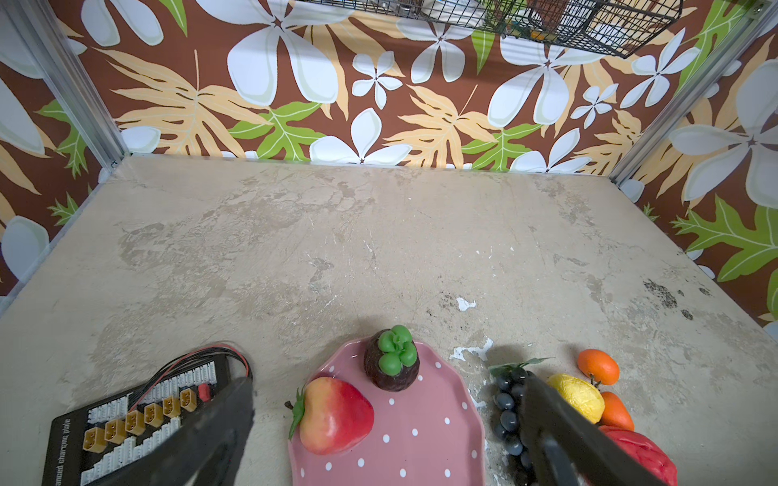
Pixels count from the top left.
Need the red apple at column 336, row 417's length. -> 0.079 m
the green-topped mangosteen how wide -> 0.058 m
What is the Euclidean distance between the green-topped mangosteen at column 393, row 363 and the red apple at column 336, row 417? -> 0.068 m
